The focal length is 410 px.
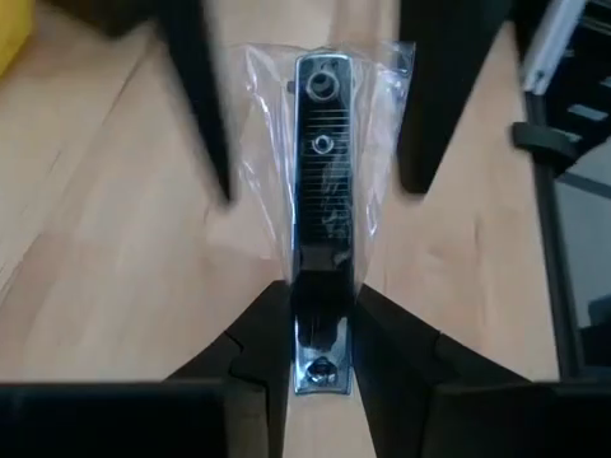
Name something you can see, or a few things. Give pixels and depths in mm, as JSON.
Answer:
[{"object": "dark razor", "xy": [321, 218], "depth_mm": 90}]

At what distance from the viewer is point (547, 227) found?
329 millimetres

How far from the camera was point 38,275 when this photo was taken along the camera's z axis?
8.53 inches

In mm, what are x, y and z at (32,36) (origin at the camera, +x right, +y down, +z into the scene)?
(-200, -141, 290)

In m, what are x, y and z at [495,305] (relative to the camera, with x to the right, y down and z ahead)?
(0.128, 0.052, 0.283)

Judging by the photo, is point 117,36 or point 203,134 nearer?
point 203,134

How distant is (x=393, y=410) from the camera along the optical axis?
0.236 ft

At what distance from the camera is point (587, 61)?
479 millimetres

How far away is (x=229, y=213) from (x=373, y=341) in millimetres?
197

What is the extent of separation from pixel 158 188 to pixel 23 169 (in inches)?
3.19

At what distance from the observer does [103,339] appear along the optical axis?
0.211 m

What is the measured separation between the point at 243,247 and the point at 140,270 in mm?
62

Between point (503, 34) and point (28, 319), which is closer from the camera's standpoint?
point (28, 319)

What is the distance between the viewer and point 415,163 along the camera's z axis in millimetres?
100

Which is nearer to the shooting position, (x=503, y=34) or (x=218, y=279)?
(x=218, y=279)

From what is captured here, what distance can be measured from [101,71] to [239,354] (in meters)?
0.295

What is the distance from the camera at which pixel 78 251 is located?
228 mm

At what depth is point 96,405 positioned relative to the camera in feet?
0.111
